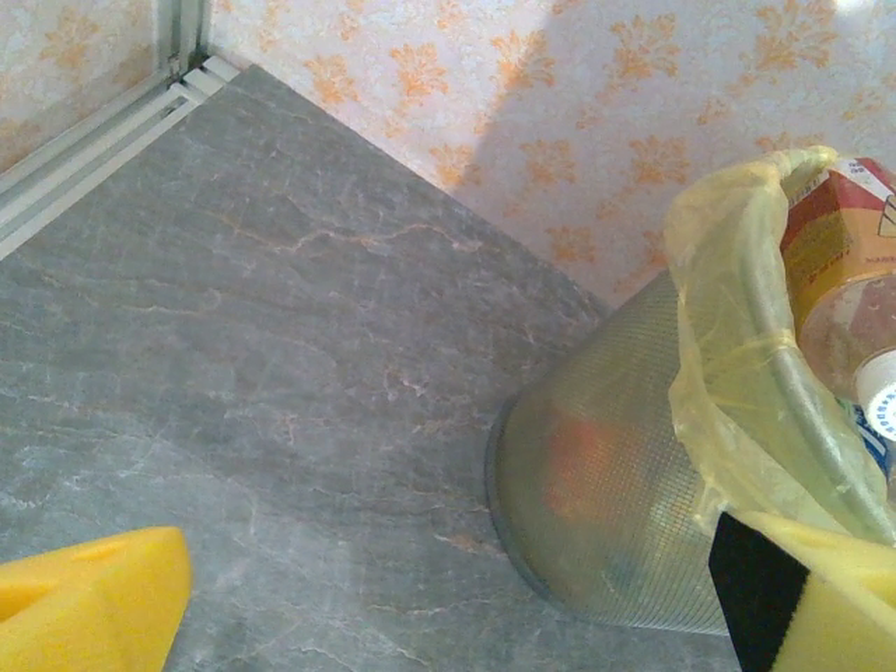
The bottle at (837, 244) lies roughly 242 mm from the fingertips.
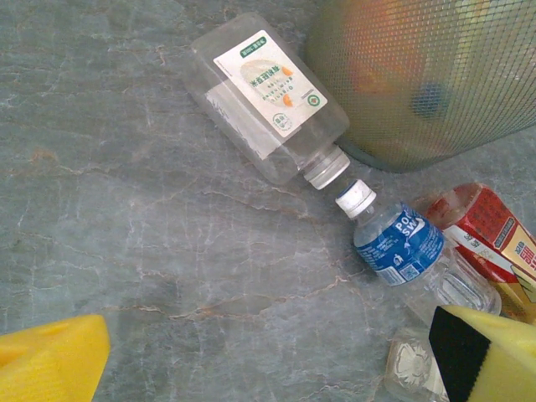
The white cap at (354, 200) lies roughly 208 mm from the fingertips.
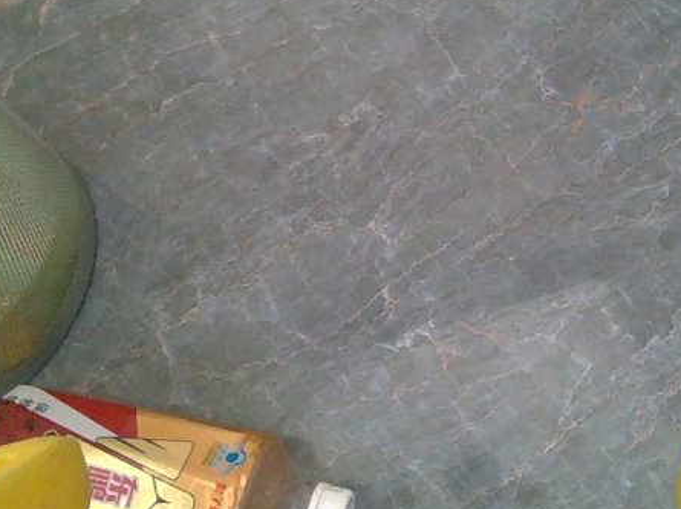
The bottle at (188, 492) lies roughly 205 mm from the fingertips.
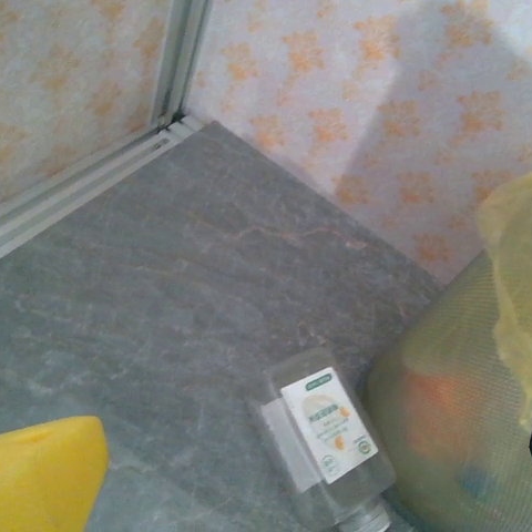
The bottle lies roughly 300 mm from the fingertips.
